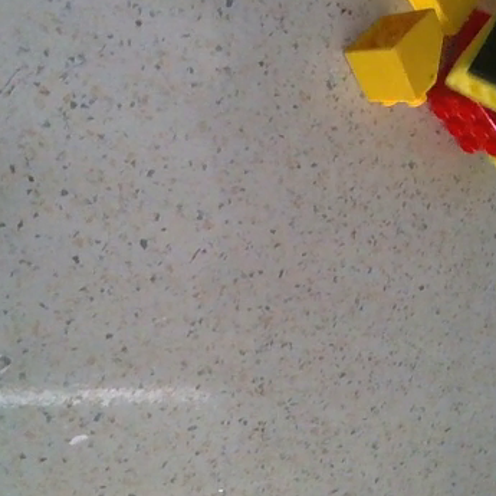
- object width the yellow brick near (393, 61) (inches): 1.6
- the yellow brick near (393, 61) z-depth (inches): 9.6
